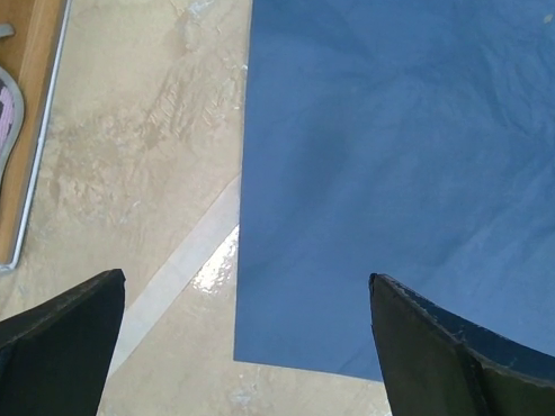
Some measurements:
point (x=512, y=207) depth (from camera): 315mm
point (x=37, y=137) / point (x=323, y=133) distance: 224mm
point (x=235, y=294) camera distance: 343mm
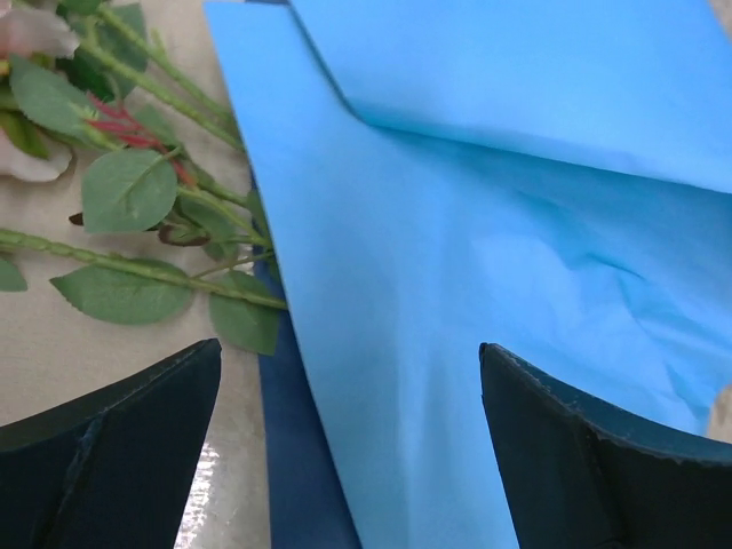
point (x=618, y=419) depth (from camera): 84mm
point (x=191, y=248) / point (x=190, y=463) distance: 122mm
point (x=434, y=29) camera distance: 242mm
